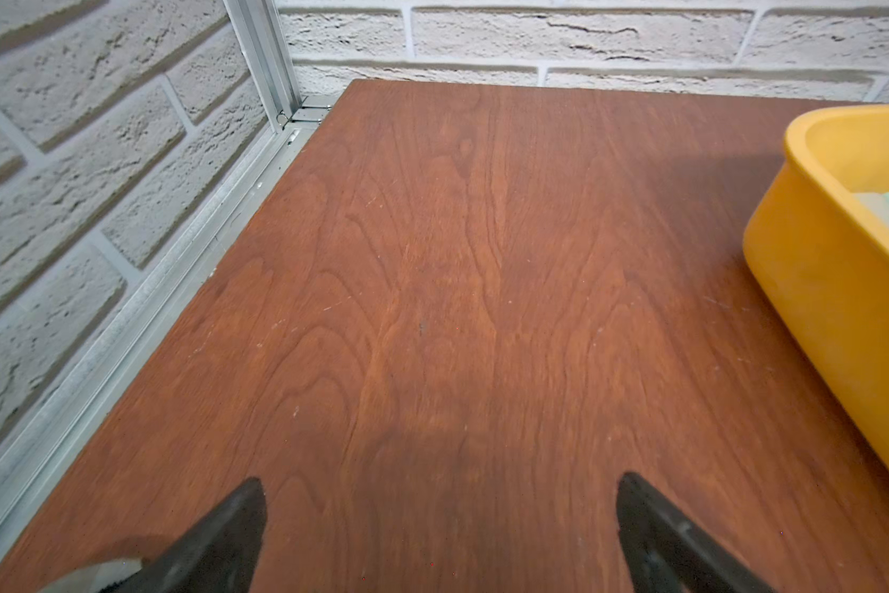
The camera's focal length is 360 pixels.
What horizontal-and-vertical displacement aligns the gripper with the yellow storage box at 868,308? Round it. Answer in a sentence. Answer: Move 17 cm right and 1 cm up to align with the yellow storage box.
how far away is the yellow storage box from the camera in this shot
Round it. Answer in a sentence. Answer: The depth is 15 cm.
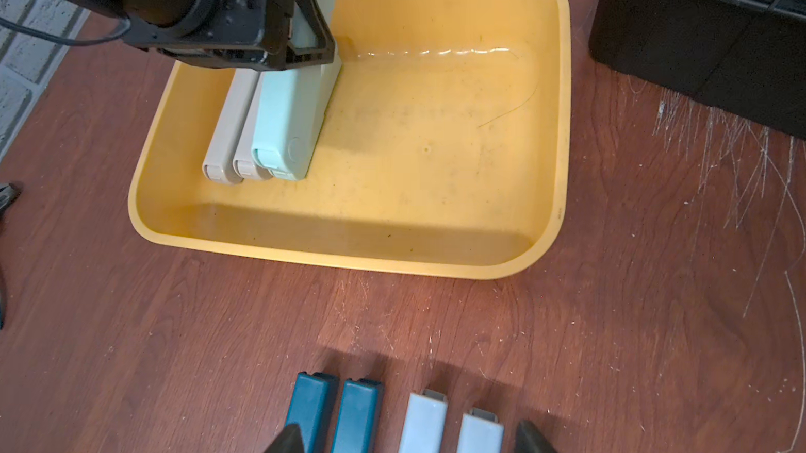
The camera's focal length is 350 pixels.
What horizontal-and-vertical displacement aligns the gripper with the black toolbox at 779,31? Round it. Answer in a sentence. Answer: Move 22 cm right and 10 cm up to align with the black toolbox.
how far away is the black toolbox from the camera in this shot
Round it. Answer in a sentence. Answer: The depth is 21 cm.
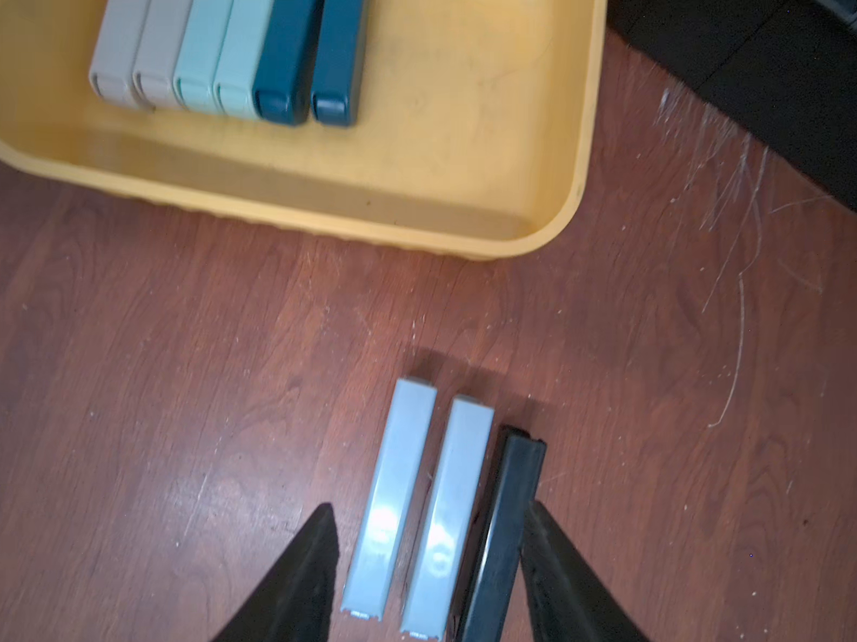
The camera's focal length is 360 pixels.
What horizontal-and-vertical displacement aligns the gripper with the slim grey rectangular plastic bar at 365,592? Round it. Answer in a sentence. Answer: Move 4 cm left and 14 cm down to align with the slim grey rectangular plastic bar at 365,592.
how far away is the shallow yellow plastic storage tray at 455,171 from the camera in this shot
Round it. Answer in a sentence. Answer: The depth is 28 cm.
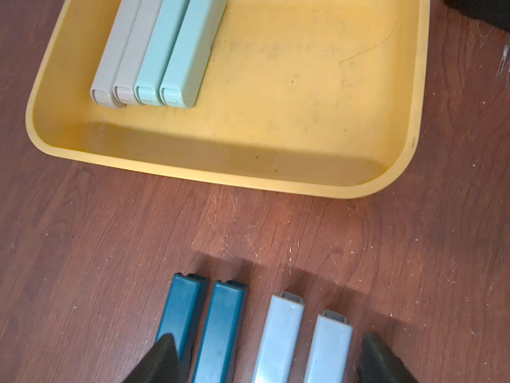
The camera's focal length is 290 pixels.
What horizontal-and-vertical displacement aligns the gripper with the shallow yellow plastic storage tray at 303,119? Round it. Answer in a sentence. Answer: Move 3 cm right and 1 cm up to align with the shallow yellow plastic storage tray.
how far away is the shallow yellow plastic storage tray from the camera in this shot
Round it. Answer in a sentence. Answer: The depth is 30 cm.
